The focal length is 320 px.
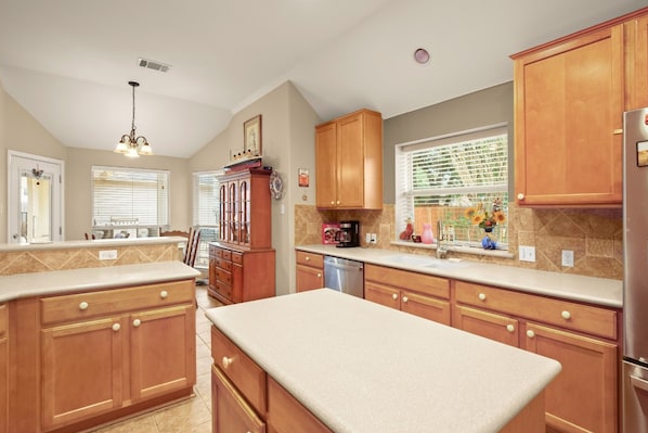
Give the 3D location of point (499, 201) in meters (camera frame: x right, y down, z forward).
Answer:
(1.56, -0.14, 2.89)

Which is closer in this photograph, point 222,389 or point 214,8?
point 222,389

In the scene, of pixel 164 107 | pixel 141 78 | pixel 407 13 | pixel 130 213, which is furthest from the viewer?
pixel 130 213

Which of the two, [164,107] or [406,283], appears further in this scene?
[164,107]

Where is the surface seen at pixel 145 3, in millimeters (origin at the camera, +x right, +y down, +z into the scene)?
(-1477, -1760, 2633)

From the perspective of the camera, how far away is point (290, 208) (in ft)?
13.5

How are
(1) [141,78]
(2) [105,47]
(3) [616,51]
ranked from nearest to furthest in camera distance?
(3) [616,51], (2) [105,47], (1) [141,78]

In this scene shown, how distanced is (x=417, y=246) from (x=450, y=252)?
1.19 ft

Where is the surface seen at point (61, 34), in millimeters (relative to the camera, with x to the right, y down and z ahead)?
(-2540, -1760, 3065)

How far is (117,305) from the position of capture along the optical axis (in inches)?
79.7

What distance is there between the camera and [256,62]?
3.70 m

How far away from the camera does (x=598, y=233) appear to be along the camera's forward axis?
2.22m

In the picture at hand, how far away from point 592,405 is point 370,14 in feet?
10.3

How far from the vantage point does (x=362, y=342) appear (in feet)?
3.51

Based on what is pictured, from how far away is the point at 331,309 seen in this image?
1429mm

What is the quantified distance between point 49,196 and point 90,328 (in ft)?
14.0

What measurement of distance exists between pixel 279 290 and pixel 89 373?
248cm

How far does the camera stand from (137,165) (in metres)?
6.04

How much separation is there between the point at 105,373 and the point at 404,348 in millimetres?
1979

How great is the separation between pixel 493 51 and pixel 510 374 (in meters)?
2.58

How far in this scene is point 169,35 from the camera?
310cm

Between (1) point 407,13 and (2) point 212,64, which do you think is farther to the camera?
(2) point 212,64

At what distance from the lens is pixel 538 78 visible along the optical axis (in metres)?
2.16
